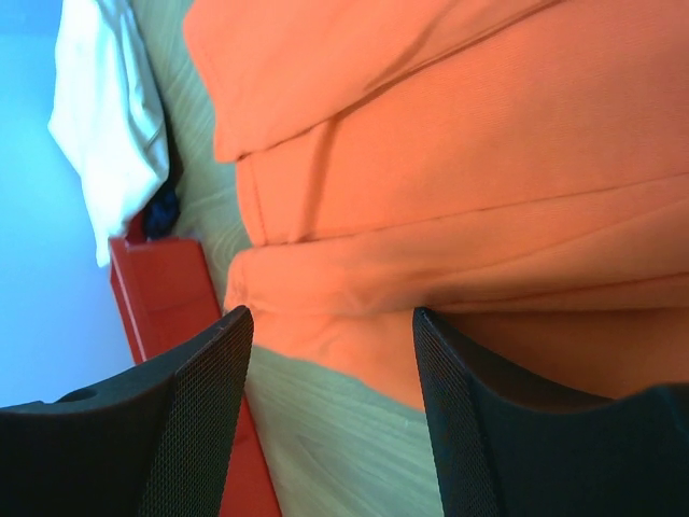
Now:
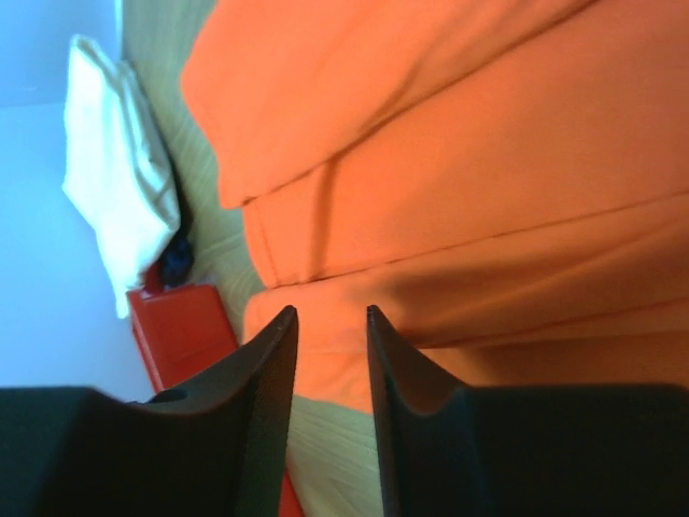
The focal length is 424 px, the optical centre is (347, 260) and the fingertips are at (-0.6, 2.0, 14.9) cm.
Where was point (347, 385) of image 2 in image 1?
[325, 344]
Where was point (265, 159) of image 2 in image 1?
[265, 113]
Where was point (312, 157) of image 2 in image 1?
[314, 115]
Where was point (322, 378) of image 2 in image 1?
[300, 338]
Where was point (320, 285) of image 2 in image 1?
[309, 247]
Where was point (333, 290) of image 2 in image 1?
[321, 253]
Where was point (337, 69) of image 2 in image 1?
[349, 25]
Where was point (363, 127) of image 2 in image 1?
[369, 87]
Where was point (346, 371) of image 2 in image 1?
[325, 331]
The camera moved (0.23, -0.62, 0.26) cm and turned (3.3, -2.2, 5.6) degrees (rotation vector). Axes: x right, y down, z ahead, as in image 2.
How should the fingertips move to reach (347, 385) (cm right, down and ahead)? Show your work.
Match in image 1: (325, 344)
Lens distortion: small
Corrected for the turn = (325, 344) rotated by (-3.3, 2.2, -5.6) degrees = (351, 371)
Shift in y = 371 - 385 = -14 px
Pixels from centre = 371 - 260 = 111 px
Depth = (focal length × move down - pixels from centre × move ahead) / shift = (424 × (-0.62) - 111 × 0.26) / (-14) = (-262.88 - 28.86) / (-14) = -291.74 / (-14) = 20.8 cm
Right of the camera = (x - centre x) × depth / focal length = (347 - 347) × 20.8 / 424 = 0.0 cm
Down from the camera = (y - centre y) × depth / focal length = (385 - 260) × 20.8 / 424 = 6.1 cm
From the fingertips = (right, down, depth) - fingertips = (0.0, 6.1, 20.8) - (-0.6, 2.0, 14.9) = (0.6, 4.1, 5.9) cm
Would closing now pinch that exact spot? no
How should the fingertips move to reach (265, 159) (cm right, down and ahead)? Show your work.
Match in image 1: (265, 113)
Lens distortion: small
Corrected for the turn = (265, 113) rotated by (-3.3, 2.2, -5.6) degrees = (271, 148)
Shift in y = 148 - 159 = -11 px
Pixels from centre = 148 - 260 = -112 px
Depth = (focal length × move down - pixels from centre × move ahead) / shift = (424 × (-0.62) - (-112) × 0.26) / (-11) = (-262.88 - (-29.12)) / (-11) = -233.76 / (-11) = 21.3 cm
Right of the camera = (x - centre x) × depth / focal length = (265 - 347) × 21.3 / 424 = -4.1 cm
Down from the camera = (y - centre y) × depth / focal length = (159 - 260) × 21.3 / 424 = -5.1 cm
From the fingertips = (right, down, depth) - fingertips = (-4.1, -5.1, 21.3) - (-0.6, 2.0, 14.9) = (-3.5, -7.1, 6.4) cm
Would closing now pinch that exact spot? no
